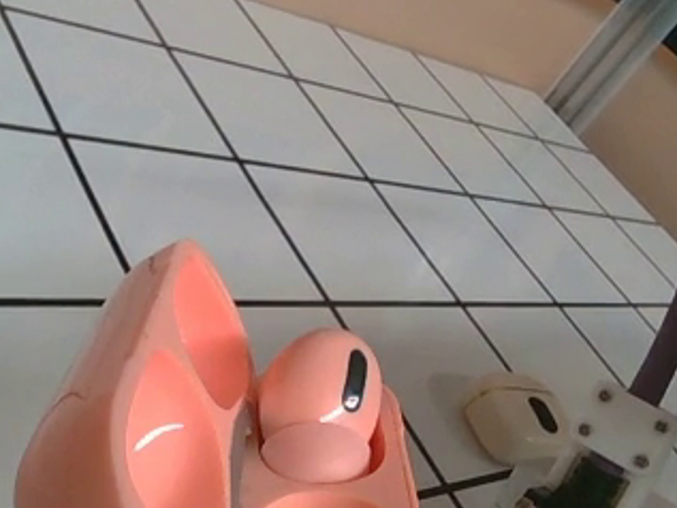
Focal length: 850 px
How far is the spot at x=3, y=7 from where the picture was taken?
A) 7 inches
B) 17 inches
C) 10 inches
D) 4 inches
Answer: B)
How far is the spot at x=470, y=363 from where the picture was taken?
A) 17 inches
B) 8 inches
Answer: A)
How far is the spot at x=426, y=135 from where the picture was taken?
A) 6 inches
B) 12 inches
C) 49 inches
D) 24 inches
Answer: D)
How far is the spot at x=103, y=50 from where the picture was taken?
A) 29 inches
B) 11 inches
C) 18 inches
Answer: C)
